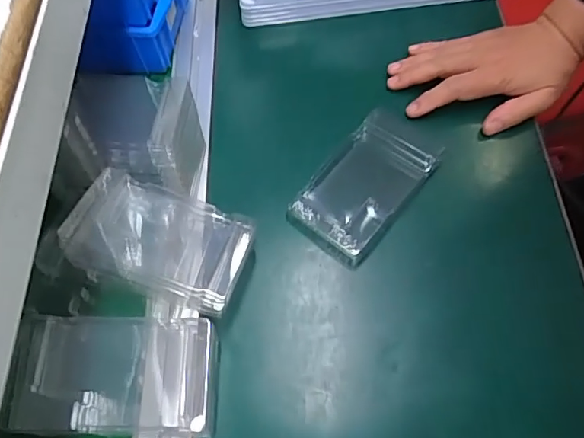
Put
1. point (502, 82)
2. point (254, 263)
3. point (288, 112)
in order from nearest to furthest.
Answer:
point (254, 263), point (502, 82), point (288, 112)

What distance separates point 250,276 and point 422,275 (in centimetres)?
13.5

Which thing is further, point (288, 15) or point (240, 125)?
point (240, 125)

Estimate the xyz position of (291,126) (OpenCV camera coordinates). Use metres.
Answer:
(-0.002, -0.153, 0.812)

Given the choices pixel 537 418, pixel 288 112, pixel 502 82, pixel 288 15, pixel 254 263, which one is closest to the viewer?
pixel 537 418

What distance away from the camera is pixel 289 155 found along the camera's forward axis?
0.846 meters

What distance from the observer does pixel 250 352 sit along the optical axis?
1.182ft

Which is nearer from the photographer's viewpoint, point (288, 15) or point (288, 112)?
point (288, 15)

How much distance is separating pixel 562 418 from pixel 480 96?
26.6 cm

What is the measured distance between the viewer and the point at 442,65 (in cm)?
45.3

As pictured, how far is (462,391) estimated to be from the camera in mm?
355

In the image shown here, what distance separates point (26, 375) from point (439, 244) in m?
0.321

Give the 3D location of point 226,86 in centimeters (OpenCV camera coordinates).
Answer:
(-10.1, -20.2, 74.7)

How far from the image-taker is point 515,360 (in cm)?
35.8

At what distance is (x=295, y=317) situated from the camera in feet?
1.234

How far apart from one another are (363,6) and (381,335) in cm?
34.5

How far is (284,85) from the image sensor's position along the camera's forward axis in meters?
0.757

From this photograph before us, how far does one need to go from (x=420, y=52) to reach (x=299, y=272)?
252 millimetres

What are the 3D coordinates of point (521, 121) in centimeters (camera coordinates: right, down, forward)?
(19.9, -8.5, 44.6)

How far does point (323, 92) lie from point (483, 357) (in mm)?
517

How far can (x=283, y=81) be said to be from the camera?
749mm

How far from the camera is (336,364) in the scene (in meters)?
0.357

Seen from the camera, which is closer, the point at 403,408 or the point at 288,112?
the point at 403,408
